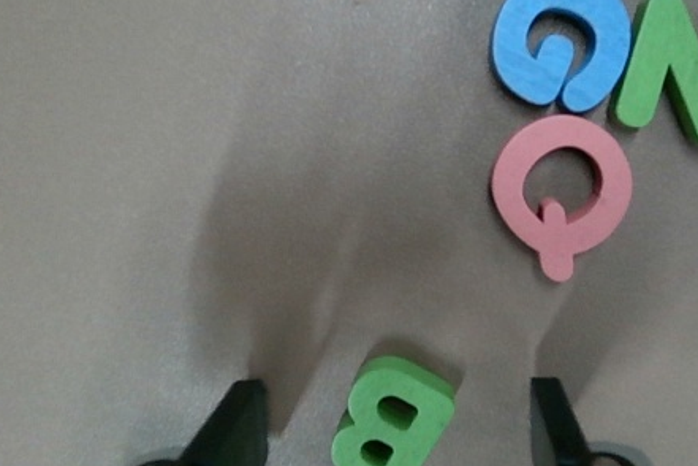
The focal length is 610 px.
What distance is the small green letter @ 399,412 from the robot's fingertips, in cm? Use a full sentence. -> The distance from the fingertips to the small green letter @ 399,412 is 1.2 centimeters.
